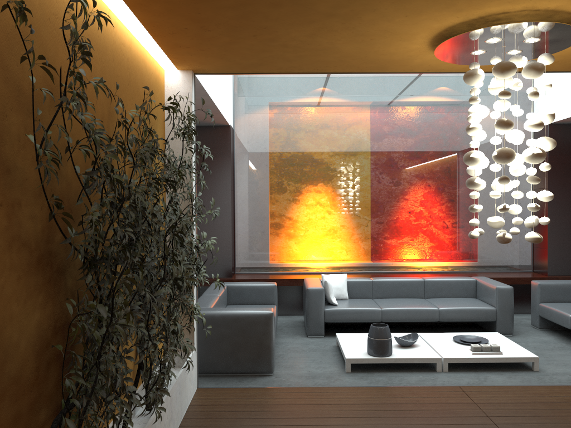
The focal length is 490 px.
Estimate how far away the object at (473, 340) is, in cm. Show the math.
Opposite edges: (452, 339), (488, 341)
Real size: about 41.7 cm
Apparent size = sqrt((488 - 452)^2 + (341 - 339)^2) = 36 px
Depth = focal length * real size / apparent size = 490 * 41.7 / 36 = 567.6 cm
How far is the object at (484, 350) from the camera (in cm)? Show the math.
Opposite edges: (470, 349), (500, 349)
Real size: about 32.6 cm
Apparent size = 500 - 470 = 30 px
Depth = focal length * real size / apparent size = 490 * 32.6 / 30 = 532.5 cm
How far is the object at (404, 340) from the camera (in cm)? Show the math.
Opposite edges: (395, 340), (418, 335)
Real size: about 26.5 cm
Apparent size = sqrt((418 - 395)^2 + (340 - 335)^2) = 24 px
Depth = focal length * real size / apparent size = 490 * 26.5 / 24 = 541.0 cm
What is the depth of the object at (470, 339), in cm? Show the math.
Opposite edges: (459, 339), (481, 339)
Real size: about 25.3 cm
Apparent size = 481 - 459 = 22 px
Depth = focal length * real size / apparent size = 490 * 25.3 / 22 = 563.5 cm
